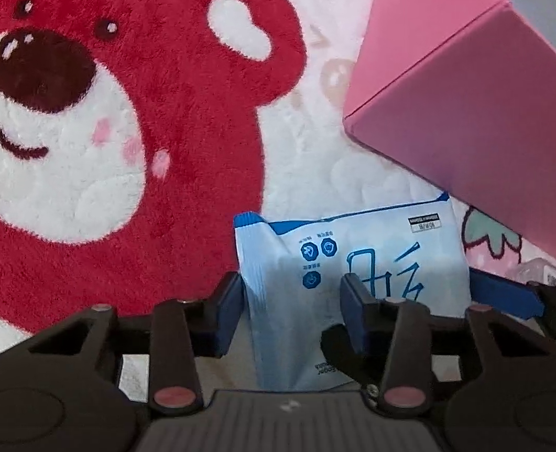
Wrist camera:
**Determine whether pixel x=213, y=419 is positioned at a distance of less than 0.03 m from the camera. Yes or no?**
no

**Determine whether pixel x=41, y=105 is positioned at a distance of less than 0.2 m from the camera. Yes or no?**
yes

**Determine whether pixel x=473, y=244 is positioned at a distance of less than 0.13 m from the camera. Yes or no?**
no

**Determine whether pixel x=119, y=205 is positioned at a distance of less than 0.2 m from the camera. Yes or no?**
yes

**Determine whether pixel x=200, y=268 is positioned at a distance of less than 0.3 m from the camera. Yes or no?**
yes

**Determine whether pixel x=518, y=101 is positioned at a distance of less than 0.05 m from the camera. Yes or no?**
no

